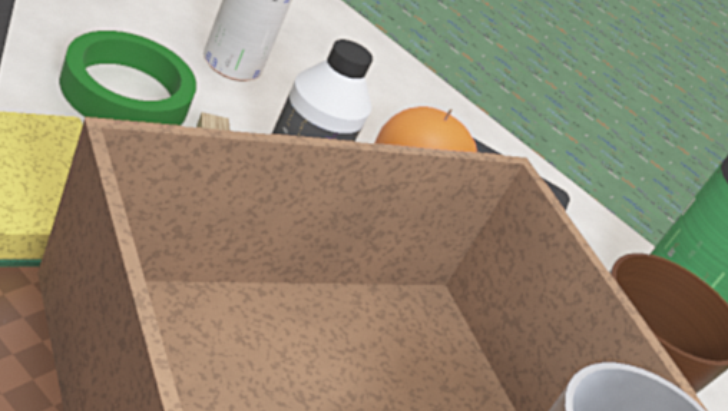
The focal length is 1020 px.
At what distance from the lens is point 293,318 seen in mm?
650

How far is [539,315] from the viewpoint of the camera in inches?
25.79

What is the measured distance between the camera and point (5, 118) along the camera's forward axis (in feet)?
2.096

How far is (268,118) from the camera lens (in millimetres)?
817

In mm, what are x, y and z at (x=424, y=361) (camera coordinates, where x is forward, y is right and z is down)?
(670, 39, 102)

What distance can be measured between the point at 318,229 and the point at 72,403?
0.647 ft

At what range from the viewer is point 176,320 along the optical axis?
1.993 ft

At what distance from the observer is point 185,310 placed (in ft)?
2.023

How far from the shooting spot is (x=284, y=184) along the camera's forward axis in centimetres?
60.5

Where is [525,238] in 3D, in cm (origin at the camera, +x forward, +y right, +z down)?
(67.0, 10.4, 2.1)

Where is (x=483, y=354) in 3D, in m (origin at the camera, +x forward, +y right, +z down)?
(0.700, 0.081, 0.101)

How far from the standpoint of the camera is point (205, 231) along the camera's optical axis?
609 millimetres

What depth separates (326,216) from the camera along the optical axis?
2.100 feet
